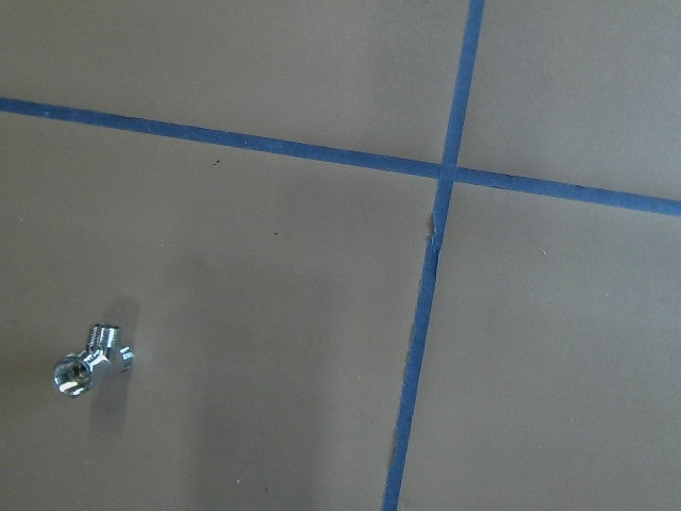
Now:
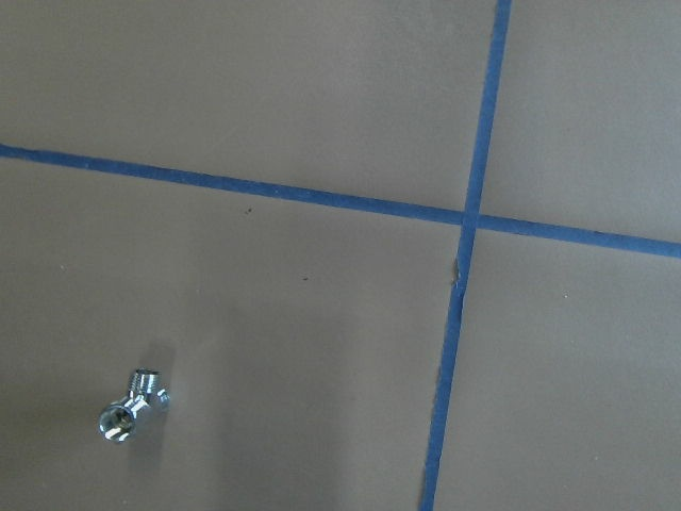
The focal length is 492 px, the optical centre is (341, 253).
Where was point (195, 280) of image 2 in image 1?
[160, 234]
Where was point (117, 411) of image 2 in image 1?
[74, 365]
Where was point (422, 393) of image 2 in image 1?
[395, 352]
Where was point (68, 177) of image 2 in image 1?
[28, 125]
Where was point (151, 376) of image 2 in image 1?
[111, 330]
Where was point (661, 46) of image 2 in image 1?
out of view
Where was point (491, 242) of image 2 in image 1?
[468, 196]
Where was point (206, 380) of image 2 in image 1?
[172, 338]
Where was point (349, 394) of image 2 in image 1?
[320, 352]
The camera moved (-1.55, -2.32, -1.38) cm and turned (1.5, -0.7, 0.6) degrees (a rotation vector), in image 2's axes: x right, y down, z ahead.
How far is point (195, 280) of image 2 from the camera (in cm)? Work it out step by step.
Match in image 1: (160, 234)
Lens distortion: small
Without the rotation = (160, 234) rotated by (-1.5, 0.7, -0.6) degrees = (167, 249)
Shift in y = 249 − 280 = -31 px
Pixels from centre = 249 − 253 = -4 px
Depth = (focal length × move down − pixels from centre × move ahead) ÷ shift = (492 × (-2.32) − (-4) × (-1.38)) ÷ (-31) = (-1141.44 − 5.52) ÷ (-31) = -1146.96 ÷ (-31) = 37.0 cm
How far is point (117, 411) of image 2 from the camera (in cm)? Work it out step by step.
Match in image 1: (74, 365)
Lens distortion: small
Without the rotation = (74, 365) rotated by (-1.5, 0.7, -0.6) degrees = (81, 381)
Shift in x = 81 − 117 = -36 px
Pixels from centre = 81 − 341 = -260 px
Depth = (focal length × move right − pixels from centre × move ahead) ÷ shift = (492 × (-1.55) − (-260) × (-1.38)) ÷ (-36) = (-762.6 − 358.8) ÷ (-36) = -1121.4 ÷ (-36) = 31.2 cm
